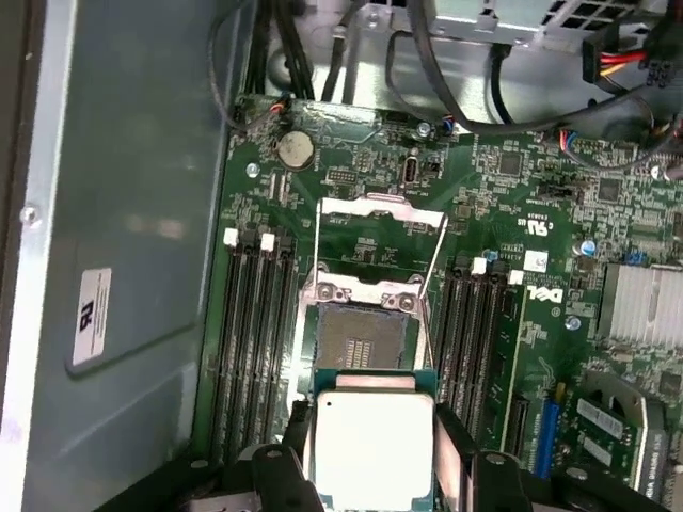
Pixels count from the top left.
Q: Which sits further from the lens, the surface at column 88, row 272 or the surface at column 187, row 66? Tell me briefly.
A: Looks like the surface at column 187, row 66.
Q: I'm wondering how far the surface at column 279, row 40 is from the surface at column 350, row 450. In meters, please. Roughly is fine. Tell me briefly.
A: Around 0.24 m.
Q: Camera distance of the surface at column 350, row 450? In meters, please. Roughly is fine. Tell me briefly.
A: 0.15 m from the camera.
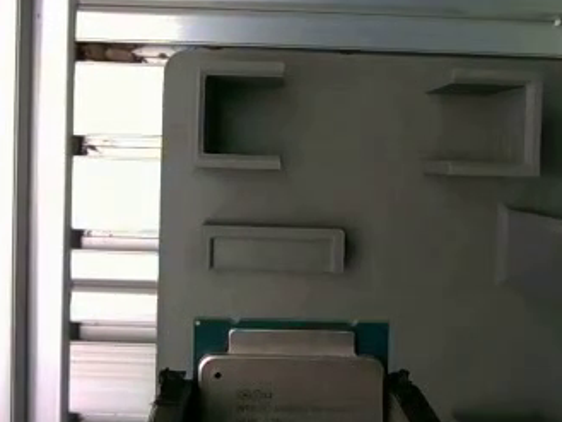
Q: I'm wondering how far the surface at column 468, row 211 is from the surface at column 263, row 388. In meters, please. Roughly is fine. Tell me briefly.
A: Around 0.16 m.
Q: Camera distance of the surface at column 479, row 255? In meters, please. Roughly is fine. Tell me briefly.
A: 0.29 m from the camera.
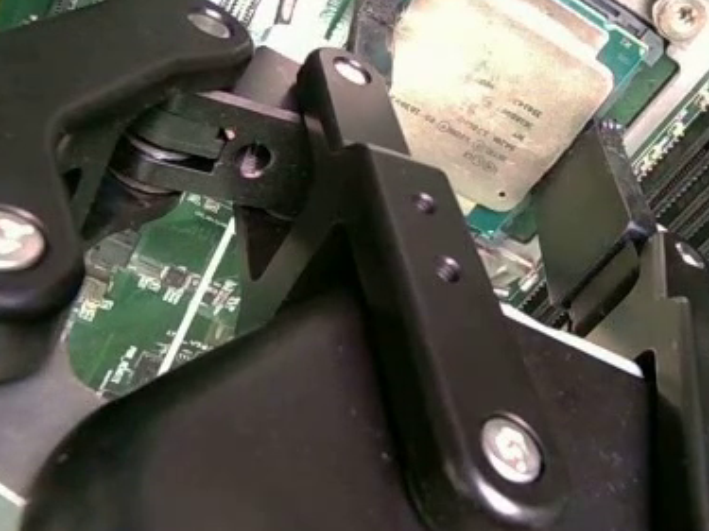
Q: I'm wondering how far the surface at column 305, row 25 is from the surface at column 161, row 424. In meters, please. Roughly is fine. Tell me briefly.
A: Around 0.10 m.
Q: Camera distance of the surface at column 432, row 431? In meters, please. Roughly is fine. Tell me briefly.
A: 0.07 m from the camera.
